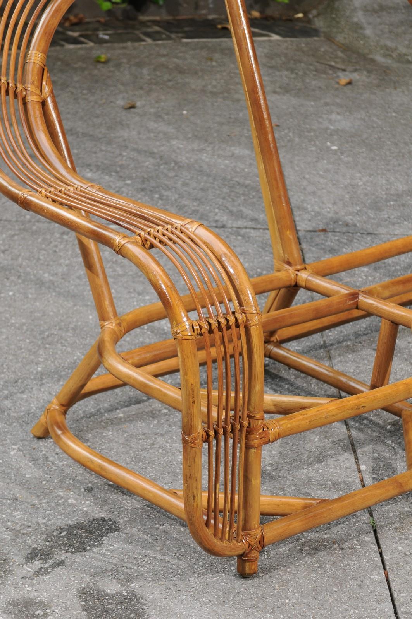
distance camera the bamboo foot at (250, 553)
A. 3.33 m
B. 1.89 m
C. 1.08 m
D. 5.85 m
B.
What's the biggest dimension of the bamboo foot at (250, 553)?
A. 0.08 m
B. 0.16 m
A.
